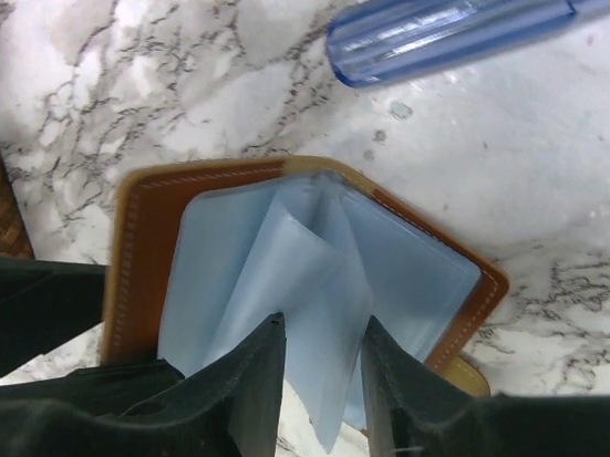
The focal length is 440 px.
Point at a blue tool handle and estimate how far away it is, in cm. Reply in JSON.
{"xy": [457, 39], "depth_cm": 11.6}
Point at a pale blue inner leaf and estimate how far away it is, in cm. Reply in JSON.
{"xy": [280, 266], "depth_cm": 15.3}
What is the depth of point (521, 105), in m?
0.129
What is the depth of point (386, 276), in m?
0.168
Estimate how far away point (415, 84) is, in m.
0.141
